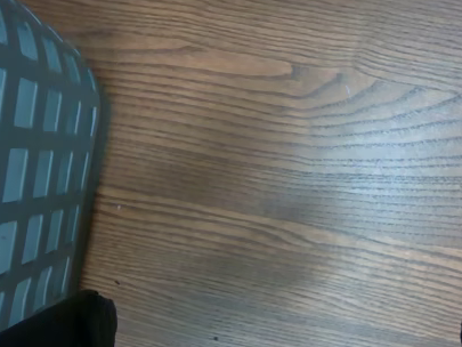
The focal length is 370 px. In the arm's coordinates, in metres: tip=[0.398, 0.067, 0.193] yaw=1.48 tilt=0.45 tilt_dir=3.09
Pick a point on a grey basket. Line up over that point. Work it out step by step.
Grey basket: pixel (11, 114)
Going straight down, the gripper lands at: (287, 224)
Offset right in the picture ≈ -0.123 m
Offset up in the picture ≈ 0.063 m
Picture right, in the arm's axes = (cos(yaw), sin(yaw)) = (cos(1.48), sin(1.48)) = (0.091, 0.996)
Picture up, in the arm's axes = (-sin(yaw), cos(yaw)) = (-0.996, 0.091)
Move = offset right × picture right + offset up × picture up = -0.123 × (0.091, 0.996) + 0.063 × (-0.996, 0.091) = (-0.074, -0.117) m
Target = tip + move = (0.398, 0.067) + (-0.074, -0.117) = (0.324, -0.050) m
Distance to move = √((-0.074)² + (-0.117)²) = 0.138 m
Lined up before the move (within 0.02 m)? 0.138 ≥ 0.02, so no
